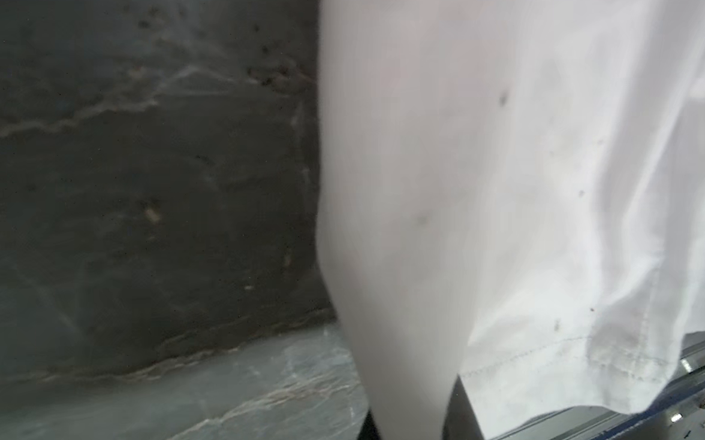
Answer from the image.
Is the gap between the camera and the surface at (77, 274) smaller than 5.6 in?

Yes

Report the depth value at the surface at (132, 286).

3.5 in

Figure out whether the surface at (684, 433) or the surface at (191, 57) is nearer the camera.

The surface at (191, 57)

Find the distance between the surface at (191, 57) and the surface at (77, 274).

1.7 in

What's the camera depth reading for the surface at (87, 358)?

3.8 in

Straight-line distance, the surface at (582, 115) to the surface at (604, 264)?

2.0 in

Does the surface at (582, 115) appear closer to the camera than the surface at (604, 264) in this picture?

Yes

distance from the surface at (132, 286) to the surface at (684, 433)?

14.1 in

